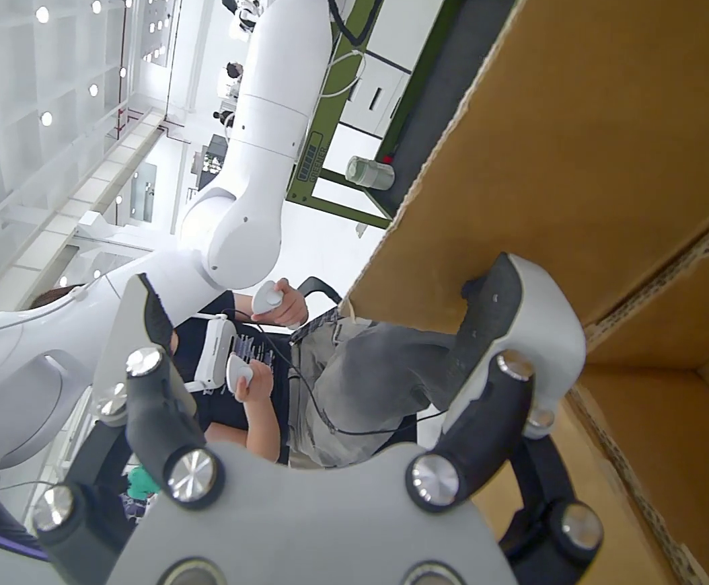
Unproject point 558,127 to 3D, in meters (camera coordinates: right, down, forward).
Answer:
(0.054, -0.044, 0.082)

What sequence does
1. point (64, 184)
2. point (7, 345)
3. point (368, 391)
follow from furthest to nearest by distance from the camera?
point (64, 184), point (368, 391), point (7, 345)

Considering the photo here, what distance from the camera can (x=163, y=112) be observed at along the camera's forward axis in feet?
17.943

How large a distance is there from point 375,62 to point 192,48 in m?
5.670

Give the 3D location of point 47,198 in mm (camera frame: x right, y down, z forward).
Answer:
(-4808, -1427, 4290)

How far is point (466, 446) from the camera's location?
68mm

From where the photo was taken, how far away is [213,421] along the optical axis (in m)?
0.771

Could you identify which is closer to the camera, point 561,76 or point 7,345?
point 561,76

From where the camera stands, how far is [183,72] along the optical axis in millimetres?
5154

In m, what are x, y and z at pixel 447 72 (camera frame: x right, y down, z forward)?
(0.254, -0.601, 0.820)

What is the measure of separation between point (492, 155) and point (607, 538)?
0.532 feet

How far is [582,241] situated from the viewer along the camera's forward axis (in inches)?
4.46

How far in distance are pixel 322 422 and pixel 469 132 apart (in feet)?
2.355

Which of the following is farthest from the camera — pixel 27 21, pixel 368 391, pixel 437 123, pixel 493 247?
pixel 27 21

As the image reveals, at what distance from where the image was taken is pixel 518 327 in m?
0.081

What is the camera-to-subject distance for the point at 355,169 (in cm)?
95.5

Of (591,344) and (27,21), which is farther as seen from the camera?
(27,21)

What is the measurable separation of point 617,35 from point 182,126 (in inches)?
286.94

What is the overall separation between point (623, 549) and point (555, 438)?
1.85 inches

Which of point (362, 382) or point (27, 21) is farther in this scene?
point (27, 21)

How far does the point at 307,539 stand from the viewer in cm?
5.3

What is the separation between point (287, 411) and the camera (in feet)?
2.618

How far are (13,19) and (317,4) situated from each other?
5.862 meters
